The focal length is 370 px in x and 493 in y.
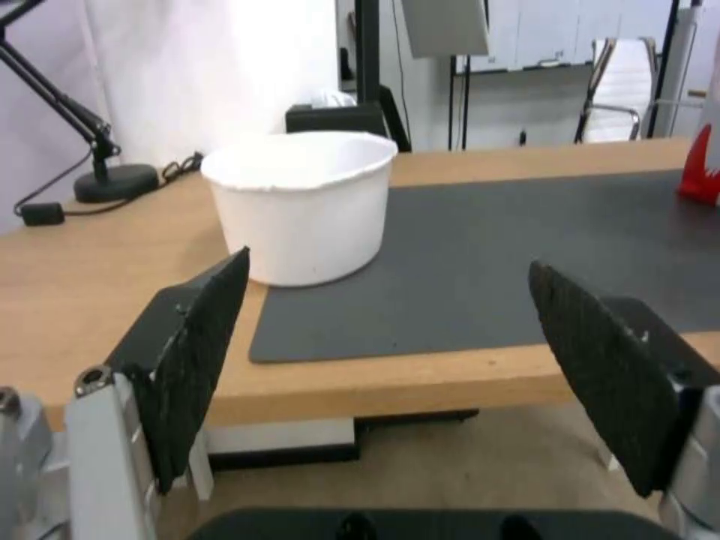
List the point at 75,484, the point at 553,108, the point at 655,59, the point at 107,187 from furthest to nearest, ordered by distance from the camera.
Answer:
the point at 553,108 → the point at 655,59 → the point at 107,187 → the point at 75,484

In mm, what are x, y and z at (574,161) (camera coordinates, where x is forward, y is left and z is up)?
(767, -455, 177)

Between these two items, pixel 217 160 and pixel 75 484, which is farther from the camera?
pixel 217 160

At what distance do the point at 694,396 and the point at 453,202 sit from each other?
0.545m

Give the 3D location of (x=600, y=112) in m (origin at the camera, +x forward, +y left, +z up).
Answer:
(2.253, -1.499, 0.749)

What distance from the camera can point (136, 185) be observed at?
69.6cm

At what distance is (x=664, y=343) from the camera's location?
0.080m

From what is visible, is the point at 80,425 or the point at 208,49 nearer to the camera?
the point at 80,425

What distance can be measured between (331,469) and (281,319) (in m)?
0.965

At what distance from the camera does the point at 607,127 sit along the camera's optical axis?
7.285ft

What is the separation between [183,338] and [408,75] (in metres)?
3.195

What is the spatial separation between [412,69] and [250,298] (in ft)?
9.649

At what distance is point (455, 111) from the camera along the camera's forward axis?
304.1 centimetres

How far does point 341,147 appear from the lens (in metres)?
0.525

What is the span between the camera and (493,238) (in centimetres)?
48.6

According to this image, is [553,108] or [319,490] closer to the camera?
[319,490]

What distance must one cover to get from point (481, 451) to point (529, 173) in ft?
2.622

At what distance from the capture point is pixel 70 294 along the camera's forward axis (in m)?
0.421

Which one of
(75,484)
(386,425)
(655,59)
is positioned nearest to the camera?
(75,484)

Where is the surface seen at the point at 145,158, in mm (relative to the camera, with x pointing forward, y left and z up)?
(902, 533, 214)

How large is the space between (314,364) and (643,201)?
0.565 meters

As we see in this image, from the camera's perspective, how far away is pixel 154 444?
7.9cm

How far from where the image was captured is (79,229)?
57.7 cm
